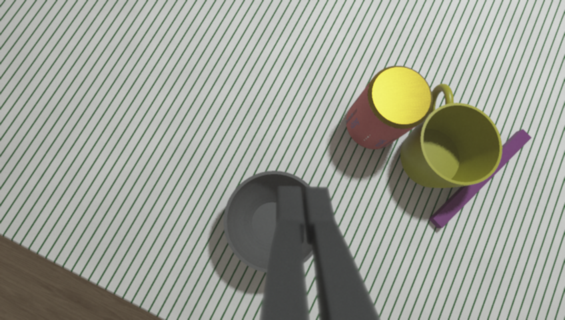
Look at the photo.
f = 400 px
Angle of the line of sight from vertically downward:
12 degrees
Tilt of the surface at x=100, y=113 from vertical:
90 degrees
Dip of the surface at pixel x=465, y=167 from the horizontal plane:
83 degrees
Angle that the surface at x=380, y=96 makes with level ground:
0 degrees
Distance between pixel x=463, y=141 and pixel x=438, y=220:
11 cm
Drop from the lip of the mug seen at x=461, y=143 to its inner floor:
8 cm
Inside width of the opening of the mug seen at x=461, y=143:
9 cm
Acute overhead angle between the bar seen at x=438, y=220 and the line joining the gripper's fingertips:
43 degrees
